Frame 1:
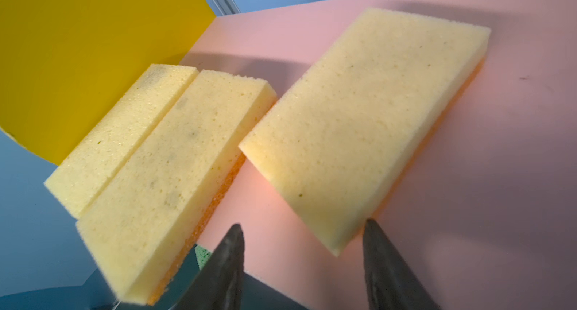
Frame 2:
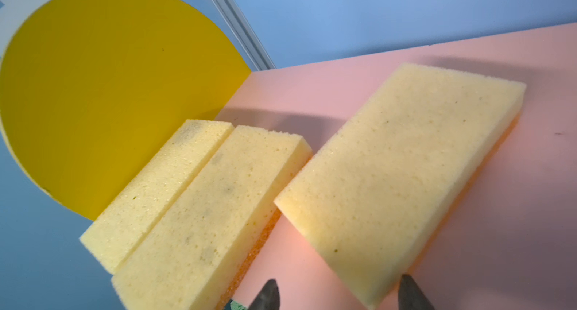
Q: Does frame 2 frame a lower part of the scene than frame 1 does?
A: no
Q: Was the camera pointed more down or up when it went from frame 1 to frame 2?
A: up
